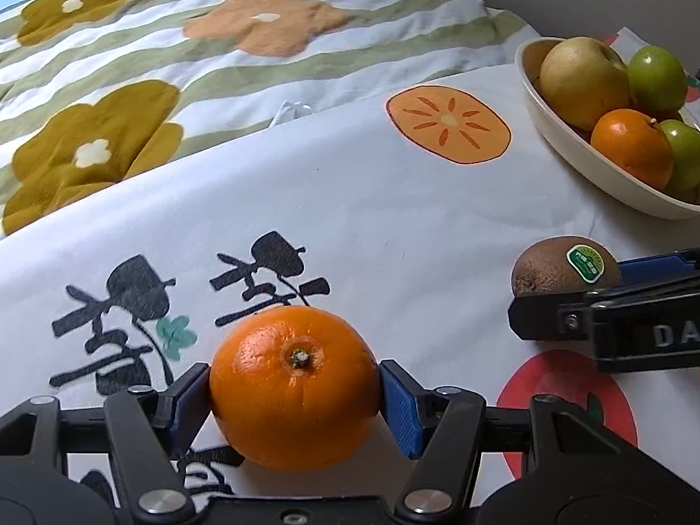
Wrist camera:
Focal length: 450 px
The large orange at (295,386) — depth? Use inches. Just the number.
4.8
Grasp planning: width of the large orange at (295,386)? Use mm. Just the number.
51
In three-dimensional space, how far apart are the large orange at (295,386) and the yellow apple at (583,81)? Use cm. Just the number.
27.1
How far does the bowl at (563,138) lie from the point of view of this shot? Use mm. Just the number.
231
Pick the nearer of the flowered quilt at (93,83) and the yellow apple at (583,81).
yellow apple
